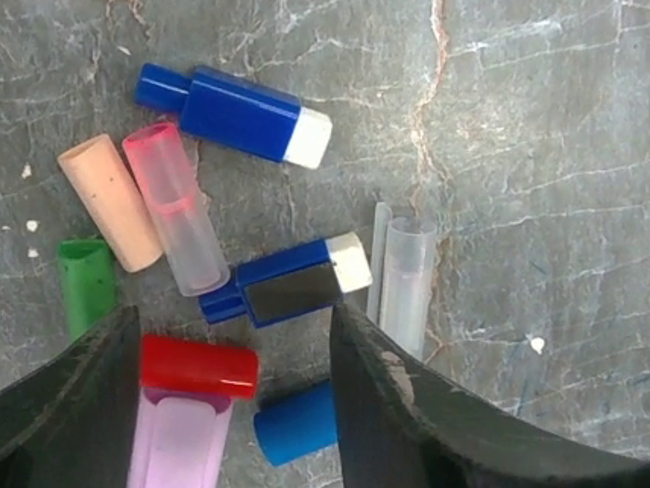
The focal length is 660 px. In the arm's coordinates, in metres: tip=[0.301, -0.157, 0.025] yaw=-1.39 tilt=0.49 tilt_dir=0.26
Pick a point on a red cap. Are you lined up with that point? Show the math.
Red cap: at (190, 367)
Going straight down, the gripper lands at: (235, 301)
Offset right in the image ≈ -0.011 m
Offset up in the image ≈ -0.016 m
Image right, in the arm's axes = (cos(yaw), sin(yaw)) = (cos(-1.39), sin(-1.39)) = (0.180, -0.984)
Image up, in the arm's axes = (-sin(yaw), cos(yaw)) = (0.984, 0.180)
Move = offset right × image right + offset up × image up = -0.011 × (0.180, -0.984) + (-0.016) × (0.984, 0.180) = (-0.018, 0.008) m
Target = tip + move = (0.301, -0.157) + (-0.018, 0.008) = (0.283, -0.149) m
Distance to move = √((-0.018)² + 0.008²) = 0.01970 m
Lined up (within 0.02 m)? 0.01970 < 0.02, so yes
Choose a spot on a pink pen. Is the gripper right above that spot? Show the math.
Pink pen: at (154, 146)
Going straight down, the gripper lands at: (235, 301)
Offset right in the image ≈ -0.017 m
Offset up in the image ≈ 0.039 m
Image right, in the arm's axes = (cos(yaw), sin(yaw)) = (cos(-1.39), sin(-1.39)) = (0.180, -0.984)
Image up, in the arm's axes = (-sin(yaw), cos(yaw)) = (0.984, 0.180)
Move = offset right × image right + offset up × image up = -0.017 × (0.180, -0.984) + 0.039 × (0.984, 0.180) = (0.035, 0.024) m
Target = tip + move = (0.301, -0.157) + (0.035, 0.024) = (0.336, -0.133) m
Distance to move = √(0.035² + 0.024²) = 0.042 m
Lined up (within 0.02 m)? 0.042 ≥ 0.02, so no
